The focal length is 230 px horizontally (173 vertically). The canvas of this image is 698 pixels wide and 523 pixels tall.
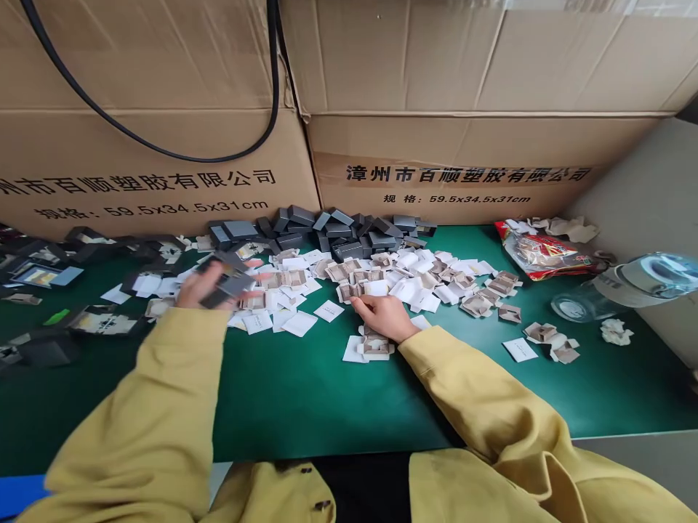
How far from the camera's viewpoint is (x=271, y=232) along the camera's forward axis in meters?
0.52

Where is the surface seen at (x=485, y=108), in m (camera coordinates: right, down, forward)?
(0.196, -0.290, 0.316)

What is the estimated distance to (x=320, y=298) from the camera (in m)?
0.45

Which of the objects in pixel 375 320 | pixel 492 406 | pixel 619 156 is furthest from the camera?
pixel 619 156

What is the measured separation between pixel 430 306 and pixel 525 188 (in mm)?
385

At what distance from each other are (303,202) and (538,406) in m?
0.56

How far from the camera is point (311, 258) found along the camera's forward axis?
0.50 metres

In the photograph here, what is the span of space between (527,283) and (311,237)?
482 millimetres

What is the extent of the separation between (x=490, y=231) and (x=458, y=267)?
218mm

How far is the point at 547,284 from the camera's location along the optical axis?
0.44 meters

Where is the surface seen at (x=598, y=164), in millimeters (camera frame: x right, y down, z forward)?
(477, -248, 400)

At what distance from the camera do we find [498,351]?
0.36 metres

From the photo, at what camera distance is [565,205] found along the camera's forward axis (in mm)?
510

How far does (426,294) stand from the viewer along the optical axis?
0.42 meters

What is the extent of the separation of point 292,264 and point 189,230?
27.1cm

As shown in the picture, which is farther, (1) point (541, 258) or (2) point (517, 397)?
(1) point (541, 258)

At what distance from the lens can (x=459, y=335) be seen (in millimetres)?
389

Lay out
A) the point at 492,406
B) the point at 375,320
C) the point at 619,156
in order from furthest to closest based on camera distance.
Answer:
the point at 619,156 > the point at 375,320 > the point at 492,406

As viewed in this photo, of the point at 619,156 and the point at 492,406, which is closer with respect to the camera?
the point at 492,406

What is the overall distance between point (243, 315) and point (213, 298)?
0.14m

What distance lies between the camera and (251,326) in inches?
15.97

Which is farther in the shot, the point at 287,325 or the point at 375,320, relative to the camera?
the point at 287,325

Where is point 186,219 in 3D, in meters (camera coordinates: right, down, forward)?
(-0.330, -0.114, 0.512)
